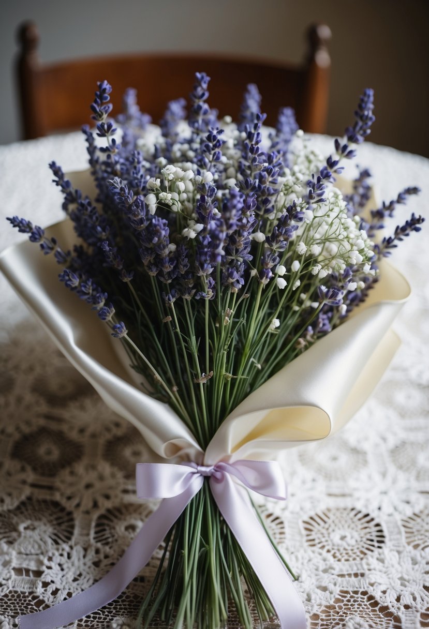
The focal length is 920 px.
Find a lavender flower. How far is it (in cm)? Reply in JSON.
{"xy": [249, 107], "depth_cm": 78.4}
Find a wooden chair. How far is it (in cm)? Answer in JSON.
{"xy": [168, 82], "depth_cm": 119.8}
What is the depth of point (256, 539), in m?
0.662
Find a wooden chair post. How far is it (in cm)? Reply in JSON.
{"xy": [29, 81], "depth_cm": 114.9}
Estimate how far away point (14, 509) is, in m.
0.719
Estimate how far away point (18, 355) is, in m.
0.834
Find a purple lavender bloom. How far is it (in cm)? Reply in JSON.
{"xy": [252, 148], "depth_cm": 64.3}
